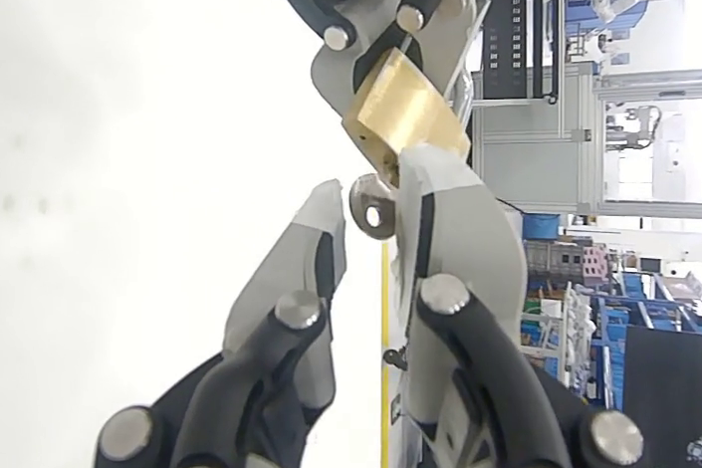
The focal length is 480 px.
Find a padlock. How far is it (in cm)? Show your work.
Position in the image: (405, 113)
Opposite edges: (365, 155), (440, 94)
Size in pixels = √((440 - 365)² + (155 - 94)²) = 97 px
True size ≈ 3.2 cm
Depth = focal length · true size / size in pixels = 480 · 3.2 / 97 = 15.8 cm
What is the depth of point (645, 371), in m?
1.93
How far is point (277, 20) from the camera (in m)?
0.40
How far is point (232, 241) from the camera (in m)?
0.36
